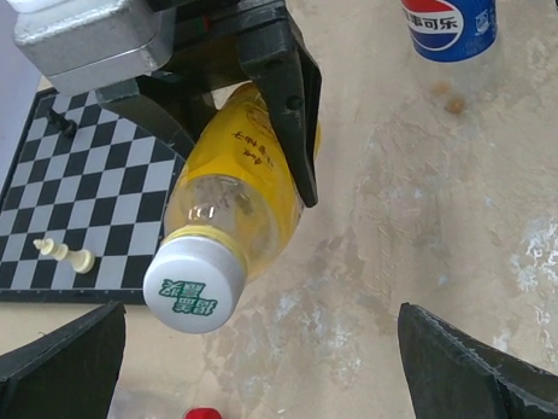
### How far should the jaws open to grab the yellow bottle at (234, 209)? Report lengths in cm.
Around 5.4 cm across.

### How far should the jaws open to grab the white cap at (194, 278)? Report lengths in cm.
Around 2.9 cm across.

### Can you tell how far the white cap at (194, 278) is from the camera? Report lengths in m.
Close to 0.145 m.

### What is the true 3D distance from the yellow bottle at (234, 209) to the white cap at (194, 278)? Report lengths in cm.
~3.9 cm

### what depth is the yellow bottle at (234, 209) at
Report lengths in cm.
17.5 cm.

